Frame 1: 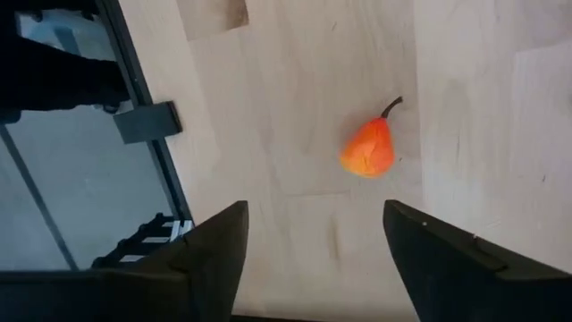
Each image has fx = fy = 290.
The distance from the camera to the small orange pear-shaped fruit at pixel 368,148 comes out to 16.7cm.
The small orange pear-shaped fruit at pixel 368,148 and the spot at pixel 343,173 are 3.8cm apart.
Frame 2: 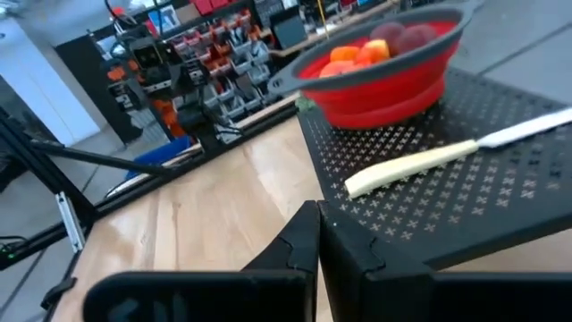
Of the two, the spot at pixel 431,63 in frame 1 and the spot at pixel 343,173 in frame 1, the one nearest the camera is the spot at pixel 431,63 in frame 1.
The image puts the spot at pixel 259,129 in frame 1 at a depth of 20.5cm.
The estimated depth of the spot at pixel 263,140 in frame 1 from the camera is 20.7cm.
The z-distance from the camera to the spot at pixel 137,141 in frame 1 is 22.9cm.
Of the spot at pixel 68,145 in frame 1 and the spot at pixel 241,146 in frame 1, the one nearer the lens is the spot at pixel 241,146 in frame 1.
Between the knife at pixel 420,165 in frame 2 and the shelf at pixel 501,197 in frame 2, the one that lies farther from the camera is the knife.
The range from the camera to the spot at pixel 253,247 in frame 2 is 44.3cm.
